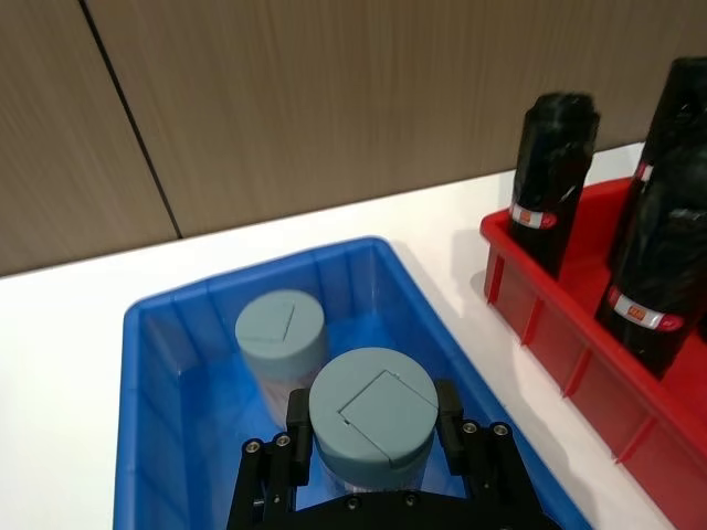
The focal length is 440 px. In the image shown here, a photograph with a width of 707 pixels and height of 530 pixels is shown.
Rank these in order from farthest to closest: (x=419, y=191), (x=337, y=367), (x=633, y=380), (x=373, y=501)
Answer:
(x=419, y=191), (x=633, y=380), (x=337, y=367), (x=373, y=501)

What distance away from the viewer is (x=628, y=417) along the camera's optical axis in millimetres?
234

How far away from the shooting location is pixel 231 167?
0.423 m

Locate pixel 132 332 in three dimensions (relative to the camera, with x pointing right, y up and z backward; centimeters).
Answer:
(-13.2, -4.4, -25.5)

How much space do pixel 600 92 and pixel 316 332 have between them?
456 mm

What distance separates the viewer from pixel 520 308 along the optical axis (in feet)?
1.032

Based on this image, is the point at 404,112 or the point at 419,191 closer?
the point at 404,112

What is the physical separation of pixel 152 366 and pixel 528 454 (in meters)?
0.212

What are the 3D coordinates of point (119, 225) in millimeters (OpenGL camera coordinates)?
(-232, 32, -427)

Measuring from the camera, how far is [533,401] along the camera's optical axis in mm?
289

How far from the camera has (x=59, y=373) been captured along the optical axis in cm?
33.0

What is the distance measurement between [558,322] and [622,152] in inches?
14.70

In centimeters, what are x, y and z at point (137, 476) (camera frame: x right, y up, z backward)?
(-9.6, -9.6, -19.0)

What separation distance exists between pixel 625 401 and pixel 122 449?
10.04 inches

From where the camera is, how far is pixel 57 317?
0.374 metres

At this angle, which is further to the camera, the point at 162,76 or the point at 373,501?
the point at 162,76

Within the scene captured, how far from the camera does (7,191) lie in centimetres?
37.8

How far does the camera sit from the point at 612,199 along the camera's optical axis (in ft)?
1.135

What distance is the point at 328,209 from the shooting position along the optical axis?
48.4cm

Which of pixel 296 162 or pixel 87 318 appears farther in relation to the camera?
pixel 296 162

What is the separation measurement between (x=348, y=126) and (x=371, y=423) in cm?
32.9

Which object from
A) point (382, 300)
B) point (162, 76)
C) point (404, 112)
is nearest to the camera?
point (382, 300)

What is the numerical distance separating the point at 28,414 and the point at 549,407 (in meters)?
0.359
